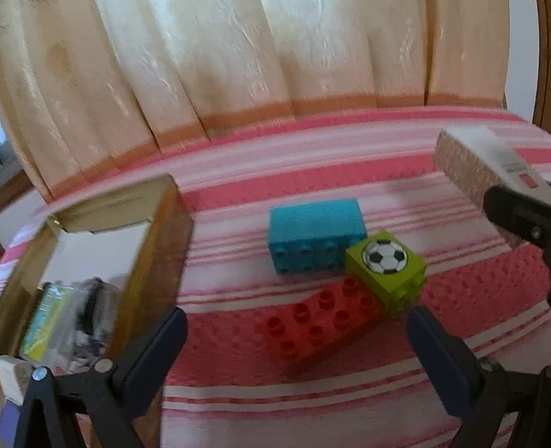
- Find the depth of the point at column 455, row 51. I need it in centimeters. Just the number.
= 33.2
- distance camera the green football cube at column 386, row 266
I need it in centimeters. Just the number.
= 13.3
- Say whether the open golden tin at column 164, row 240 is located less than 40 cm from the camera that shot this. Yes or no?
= Yes.
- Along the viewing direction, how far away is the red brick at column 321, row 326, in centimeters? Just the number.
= 12.5
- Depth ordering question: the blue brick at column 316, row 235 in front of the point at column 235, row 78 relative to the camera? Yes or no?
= Yes.
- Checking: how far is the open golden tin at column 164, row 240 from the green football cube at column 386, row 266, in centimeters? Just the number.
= 14.8
